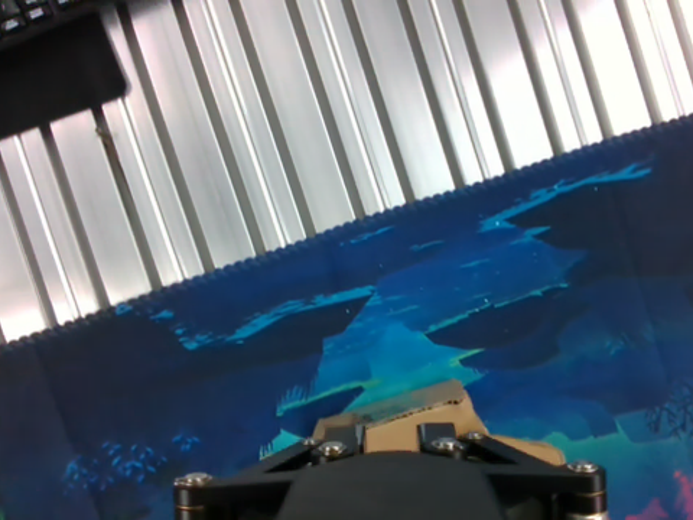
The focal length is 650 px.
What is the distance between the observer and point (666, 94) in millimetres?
492

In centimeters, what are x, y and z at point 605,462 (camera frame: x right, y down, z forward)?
(20.0, 15.7, 49.1)

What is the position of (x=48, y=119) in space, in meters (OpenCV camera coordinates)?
(-0.217, -0.103, 0.498)

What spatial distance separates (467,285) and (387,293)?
6.1 centimetres

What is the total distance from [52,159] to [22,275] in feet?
0.287

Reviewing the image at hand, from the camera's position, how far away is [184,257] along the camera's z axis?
49.6cm

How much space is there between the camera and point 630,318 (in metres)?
0.491

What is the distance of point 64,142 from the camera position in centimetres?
49.8

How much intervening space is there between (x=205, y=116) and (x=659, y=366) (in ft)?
1.295

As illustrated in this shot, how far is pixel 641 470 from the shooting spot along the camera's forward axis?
1.610ft

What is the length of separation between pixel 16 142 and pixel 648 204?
47.6 centimetres

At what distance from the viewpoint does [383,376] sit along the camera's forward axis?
49.3 cm

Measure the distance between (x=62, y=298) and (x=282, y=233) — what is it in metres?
0.167

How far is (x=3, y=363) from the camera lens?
495mm

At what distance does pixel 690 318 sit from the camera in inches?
19.31

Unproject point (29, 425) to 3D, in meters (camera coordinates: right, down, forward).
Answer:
(-0.231, 0.121, 0.495)

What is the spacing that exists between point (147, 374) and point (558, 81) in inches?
14.95

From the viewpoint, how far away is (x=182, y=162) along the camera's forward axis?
0.497 metres
